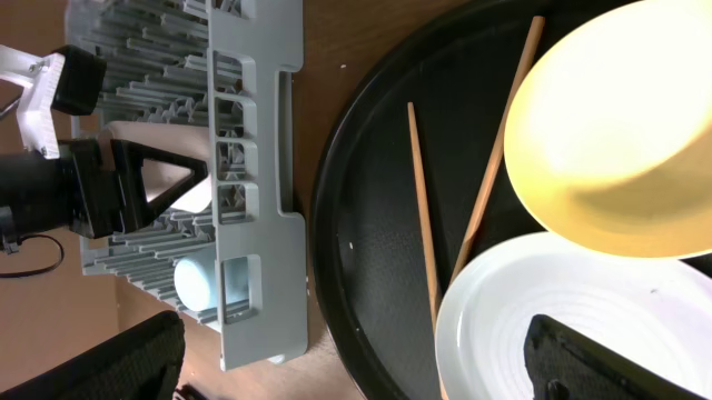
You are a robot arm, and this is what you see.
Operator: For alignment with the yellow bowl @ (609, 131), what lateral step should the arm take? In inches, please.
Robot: 5.9 inches right.
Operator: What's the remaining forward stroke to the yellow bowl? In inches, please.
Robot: 5.4 inches.
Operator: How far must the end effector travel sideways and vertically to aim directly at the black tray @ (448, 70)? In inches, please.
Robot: 2.8 inches right; 1.8 inches up.
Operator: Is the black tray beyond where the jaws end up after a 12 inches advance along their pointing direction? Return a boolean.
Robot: False
